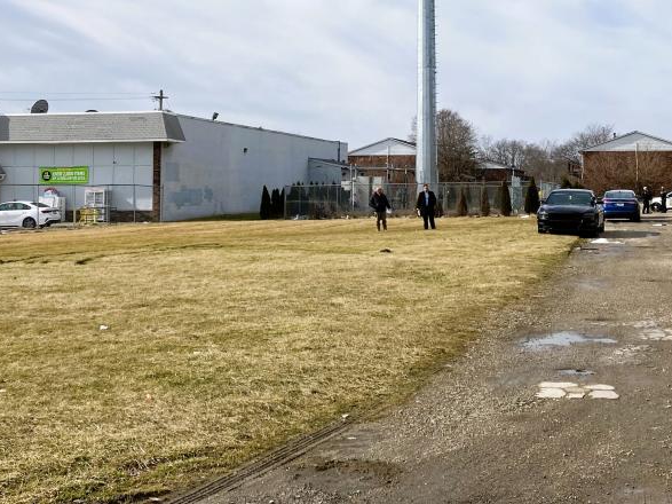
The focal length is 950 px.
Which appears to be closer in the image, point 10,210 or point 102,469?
point 102,469

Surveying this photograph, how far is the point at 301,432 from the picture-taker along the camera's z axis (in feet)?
19.0

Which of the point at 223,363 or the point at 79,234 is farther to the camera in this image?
the point at 79,234

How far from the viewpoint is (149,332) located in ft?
30.7

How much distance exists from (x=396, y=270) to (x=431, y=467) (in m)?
10.5

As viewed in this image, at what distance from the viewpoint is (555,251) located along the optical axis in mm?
19859

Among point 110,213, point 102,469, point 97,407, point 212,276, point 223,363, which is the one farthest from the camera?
point 110,213

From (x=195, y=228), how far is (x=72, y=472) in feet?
112

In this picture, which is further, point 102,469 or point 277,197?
point 277,197

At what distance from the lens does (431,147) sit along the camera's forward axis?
45.2 metres

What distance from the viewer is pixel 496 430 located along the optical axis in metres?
5.71

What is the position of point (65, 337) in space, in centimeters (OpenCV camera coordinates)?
(-259, 82, 912)

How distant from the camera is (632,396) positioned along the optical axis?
256 inches

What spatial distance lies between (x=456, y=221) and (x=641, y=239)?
560 inches

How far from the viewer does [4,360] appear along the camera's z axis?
7.93 meters

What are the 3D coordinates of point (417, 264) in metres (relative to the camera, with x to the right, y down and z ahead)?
(1.45, 0.21, 16.83)

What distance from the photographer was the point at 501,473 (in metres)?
4.84

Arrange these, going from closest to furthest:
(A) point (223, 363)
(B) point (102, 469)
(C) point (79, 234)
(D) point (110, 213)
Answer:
(B) point (102, 469) → (A) point (223, 363) → (C) point (79, 234) → (D) point (110, 213)

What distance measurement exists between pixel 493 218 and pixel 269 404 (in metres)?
36.3

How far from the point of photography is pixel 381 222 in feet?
110

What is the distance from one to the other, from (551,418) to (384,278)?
27.5ft

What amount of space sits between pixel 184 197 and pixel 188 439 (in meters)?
44.8

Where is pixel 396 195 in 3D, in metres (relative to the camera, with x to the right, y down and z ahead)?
(3.18, -2.96, 49.34)
